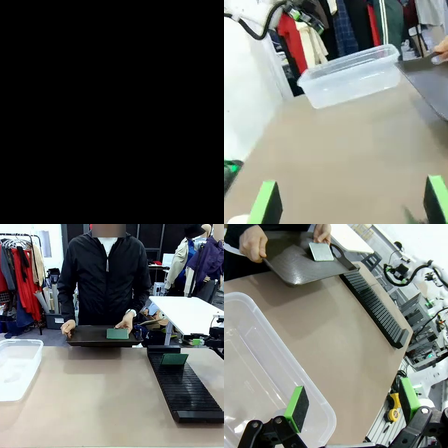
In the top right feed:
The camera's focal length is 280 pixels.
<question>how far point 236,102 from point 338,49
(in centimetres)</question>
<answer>87.7 centimetres</answer>
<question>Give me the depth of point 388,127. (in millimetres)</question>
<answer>599 millimetres</answer>
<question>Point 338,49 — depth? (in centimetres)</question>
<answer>198.5 centimetres</answer>
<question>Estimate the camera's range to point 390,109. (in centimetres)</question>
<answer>69.0 centimetres</answer>
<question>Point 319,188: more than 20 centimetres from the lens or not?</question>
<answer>yep</answer>
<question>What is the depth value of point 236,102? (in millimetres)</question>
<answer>2036 millimetres</answer>
